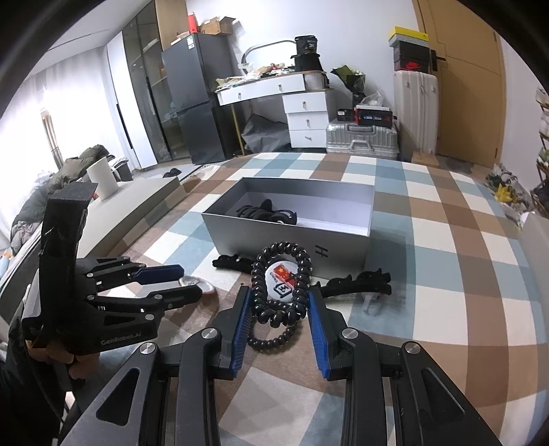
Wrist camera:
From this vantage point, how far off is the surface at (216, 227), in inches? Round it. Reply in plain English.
The surface at (216, 227) lies at roughly 9 inches from the camera.
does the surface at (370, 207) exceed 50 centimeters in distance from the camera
No
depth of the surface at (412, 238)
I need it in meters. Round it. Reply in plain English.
From the viewpoint of this photo, the surface at (412, 238) is 0.23 meters away.
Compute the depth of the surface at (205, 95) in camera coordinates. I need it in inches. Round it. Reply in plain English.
The surface at (205, 95) has a depth from the camera of 59 inches.
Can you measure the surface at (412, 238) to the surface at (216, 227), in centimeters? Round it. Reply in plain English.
From the surface at (412, 238) to the surface at (216, 227) it is 24 centimeters.
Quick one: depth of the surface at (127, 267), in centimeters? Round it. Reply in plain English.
The distance from the camera to the surface at (127, 267) is 17 centimeters.
